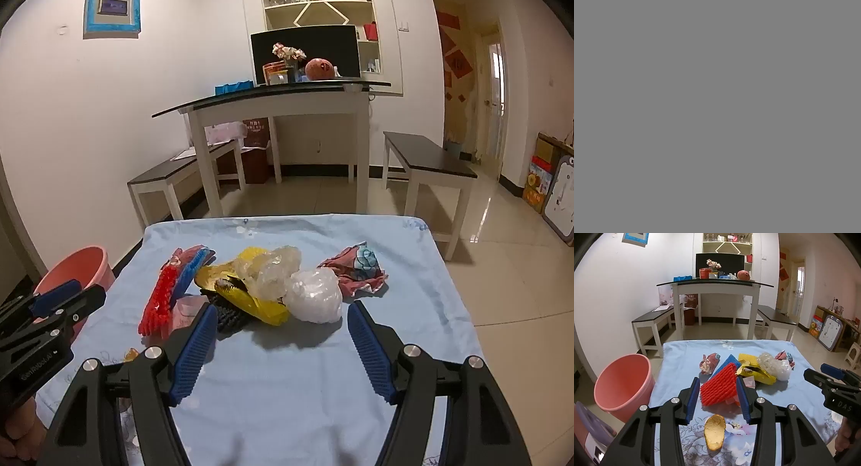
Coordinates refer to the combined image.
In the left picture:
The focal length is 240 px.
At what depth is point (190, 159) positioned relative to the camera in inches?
47.74

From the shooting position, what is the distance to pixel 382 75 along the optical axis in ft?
4.644

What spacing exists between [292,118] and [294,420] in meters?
1.963

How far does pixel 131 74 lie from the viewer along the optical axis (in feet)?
2.943

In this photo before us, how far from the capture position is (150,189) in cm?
104.7

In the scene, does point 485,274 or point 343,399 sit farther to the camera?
point 485,274

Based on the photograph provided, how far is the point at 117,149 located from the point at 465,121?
3642 millimetres

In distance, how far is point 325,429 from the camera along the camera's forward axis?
0.140 metres

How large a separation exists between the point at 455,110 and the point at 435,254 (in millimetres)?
3182

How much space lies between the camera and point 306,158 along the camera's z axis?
1943 millimetres

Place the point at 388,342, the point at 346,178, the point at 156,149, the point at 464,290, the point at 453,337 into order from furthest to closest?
the point at 346,178 > the point at 156,149 > the point at 464,290 > the point at 453,337 > the point at 388,342

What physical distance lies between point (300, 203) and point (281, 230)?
121.6 centimetres

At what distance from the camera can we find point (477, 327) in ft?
2.073

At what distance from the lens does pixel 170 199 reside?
106.2 cm

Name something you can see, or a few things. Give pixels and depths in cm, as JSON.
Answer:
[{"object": "yellow bag", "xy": [262, 307], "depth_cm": 22.2}]

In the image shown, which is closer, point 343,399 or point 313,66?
point 343,399

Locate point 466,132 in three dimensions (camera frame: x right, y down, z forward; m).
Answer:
(2.404, -1.397, 2.271)

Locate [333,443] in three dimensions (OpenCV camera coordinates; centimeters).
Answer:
(3.8, 16.5, 12.8)
